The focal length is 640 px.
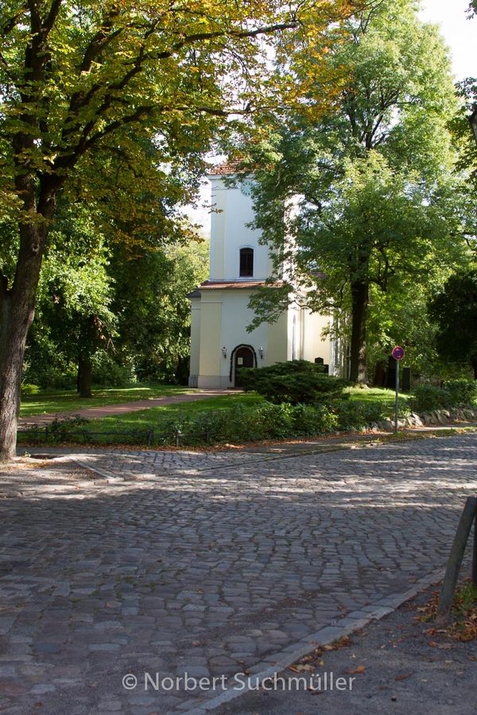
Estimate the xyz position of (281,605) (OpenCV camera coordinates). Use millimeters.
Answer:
(355, 2038, 5258)

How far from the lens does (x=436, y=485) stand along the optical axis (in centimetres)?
1150

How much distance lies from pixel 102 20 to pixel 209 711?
11666 millimetres

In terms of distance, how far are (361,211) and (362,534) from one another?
22.6 metres

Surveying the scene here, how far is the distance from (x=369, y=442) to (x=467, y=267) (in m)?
16.7

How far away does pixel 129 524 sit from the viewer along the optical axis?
8156 mm

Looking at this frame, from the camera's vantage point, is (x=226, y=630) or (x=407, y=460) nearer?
(x=226, y=630)

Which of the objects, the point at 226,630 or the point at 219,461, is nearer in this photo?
the point at 226,630

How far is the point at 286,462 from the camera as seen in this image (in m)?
14.3

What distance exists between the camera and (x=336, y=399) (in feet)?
70.4

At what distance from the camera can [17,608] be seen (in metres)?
5.05

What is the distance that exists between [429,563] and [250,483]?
17.6 feet

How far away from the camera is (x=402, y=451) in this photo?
55.6 ft

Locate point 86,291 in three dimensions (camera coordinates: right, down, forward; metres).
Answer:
(-5.82, -2.54, 24.48)

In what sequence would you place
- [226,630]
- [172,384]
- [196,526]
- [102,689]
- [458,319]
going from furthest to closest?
[172,384] → [458,319] → [196,526] → [226,630] → [102,689]

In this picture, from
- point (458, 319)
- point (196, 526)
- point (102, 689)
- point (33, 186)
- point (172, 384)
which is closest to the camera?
point (102, 689)

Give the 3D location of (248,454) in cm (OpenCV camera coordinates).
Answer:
(24, 232, 1527)

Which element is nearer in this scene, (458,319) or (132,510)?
(132,510)

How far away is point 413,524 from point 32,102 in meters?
10.0

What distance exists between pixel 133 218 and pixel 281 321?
28237 mm

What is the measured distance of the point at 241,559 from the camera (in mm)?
6648

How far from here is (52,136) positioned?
12305mm

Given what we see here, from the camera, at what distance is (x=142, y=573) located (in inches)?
240
